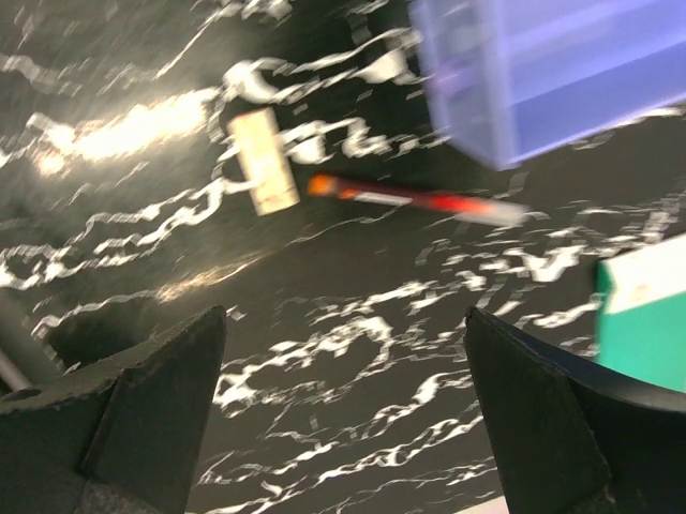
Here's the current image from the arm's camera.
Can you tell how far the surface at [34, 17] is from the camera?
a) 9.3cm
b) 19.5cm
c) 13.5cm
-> b
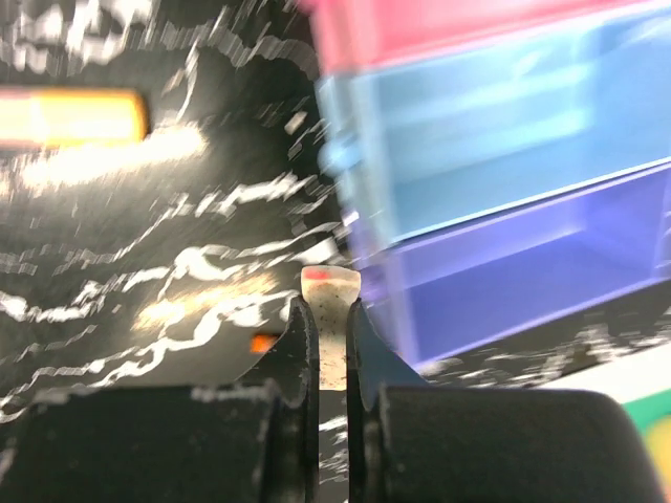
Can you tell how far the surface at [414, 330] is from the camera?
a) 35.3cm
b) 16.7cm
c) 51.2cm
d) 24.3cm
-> d
